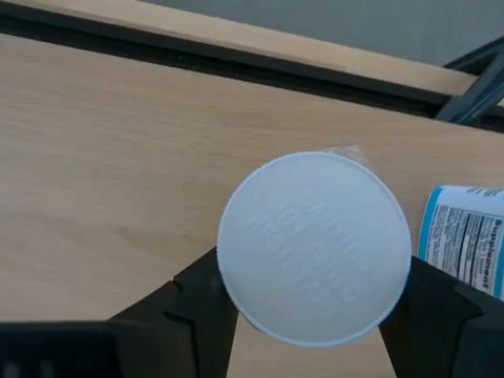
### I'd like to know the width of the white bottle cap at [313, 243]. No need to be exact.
That'd be about 45 mm.

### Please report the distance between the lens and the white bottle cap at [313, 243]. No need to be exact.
That's 79 mm.

